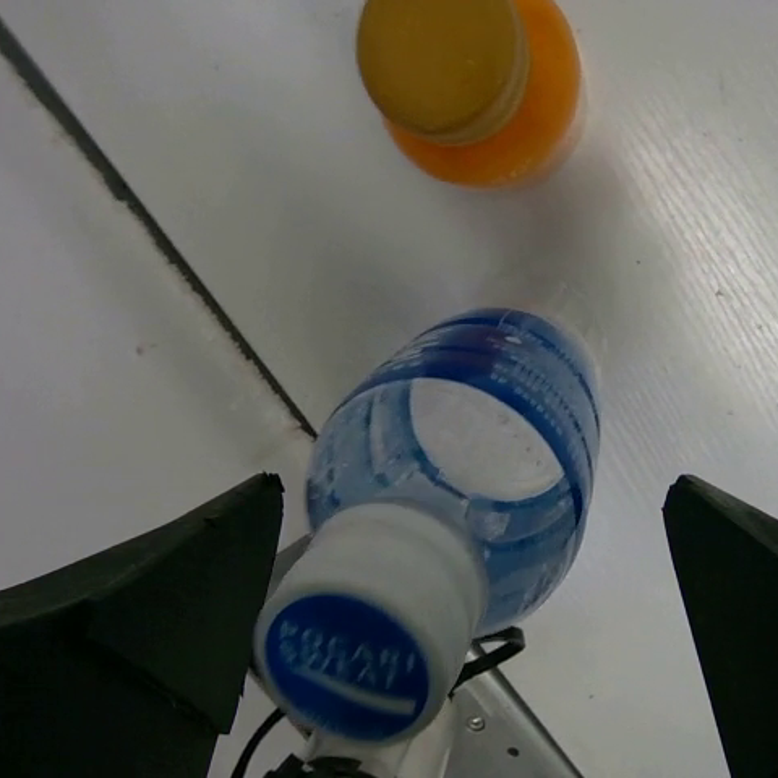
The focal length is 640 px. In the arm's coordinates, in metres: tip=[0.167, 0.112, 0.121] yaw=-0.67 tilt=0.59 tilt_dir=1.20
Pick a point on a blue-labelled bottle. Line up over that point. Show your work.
Blue-labelled bottle: pixel (451, 469)
Where the gripper would land: (535, 355)
Gap right in the picture ≈ 0.003 m
Gap up in the picture ≈ 0.017 m, after correcting for the viewing angle (in raw pixels, the point is below the landing spot)
Picture right, in the arm's axes = (cos(yaw), sin(yaw)) = (cos(-0.67), sin(-0.67)) = (0.784, -0.621)
Picture up, in the arm's axes = (-sin(yaw), cos(yaw)) = (0.621, 0.784)
Move = gap right × picture right + gap up × picture up = 0.003 × (0.784, -0.621) + 0.017 × (0.621, 0.784) = (0.013, 0.011) m
Target = tip + move = (0.167, 0.112) + (0.013, 0.011) = (0.180, 0.123) m
Distance to move = √(0.013² + 0.011²) = 0.017 m
Lined up before the move (within 0.02 m)? 0.017 < 0.02, so yes
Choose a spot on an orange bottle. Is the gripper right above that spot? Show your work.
Orange bottle: pixel (469, 80)
Where the gripper would land: (535, 355)
Gap right in the picture ≈ -0.004 m
Gap up in the picture ≈ 0.091 m
Picture right, in the arm's axes = (cos(yaw), sin(yaw)) = (cos(-0.67), sin(-0.67)) = (0.784, -0.621)
Picture up, in the arm's axes = (-sin(yaw), cos(yaw)) = (0.621, 0.784)
Move = gap right × picture right + gap up × picture up = -0.004 × (0.784, -0.621) + 0.091 × (0.621, 0.784) = (0.053, 0.074) m
Target = tip + move = (0.167, 0.112) + (0.053, 0.074) = (0.220, 0.186) m
Distance to move = √(0.053² + 0.074²) = 0.091 m
Lined up (within 0.02 m)? 0.091 ≥ 0.02, so no
